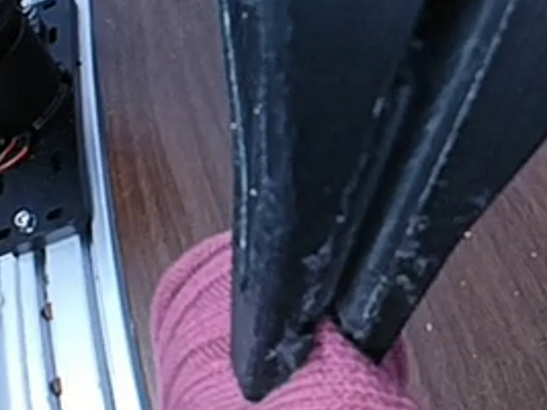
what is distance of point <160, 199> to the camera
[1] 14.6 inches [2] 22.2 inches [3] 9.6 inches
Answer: [1]
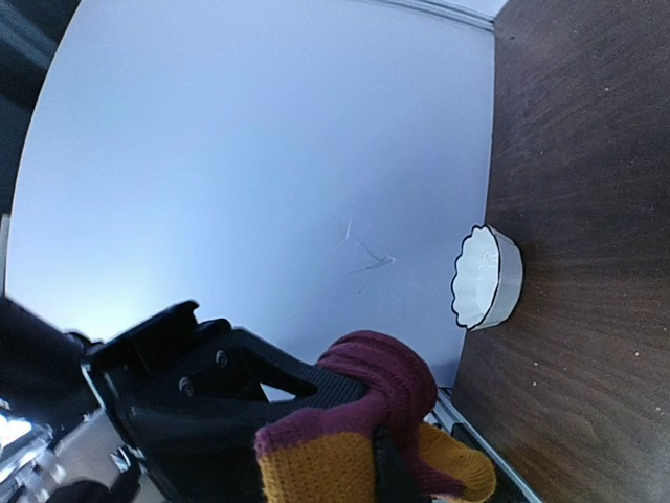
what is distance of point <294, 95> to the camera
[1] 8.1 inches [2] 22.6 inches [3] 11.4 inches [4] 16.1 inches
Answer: [2]
